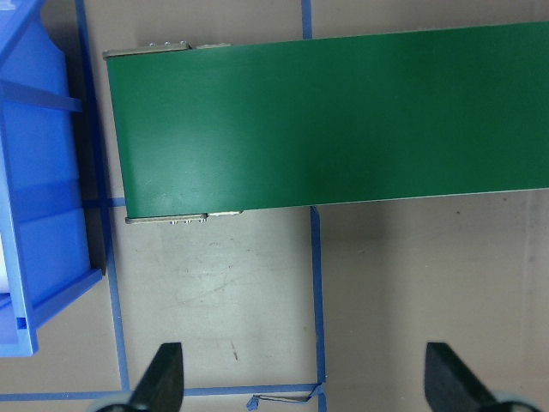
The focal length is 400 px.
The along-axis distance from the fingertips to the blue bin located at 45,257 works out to 21.0 cm.
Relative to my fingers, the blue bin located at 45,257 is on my left.
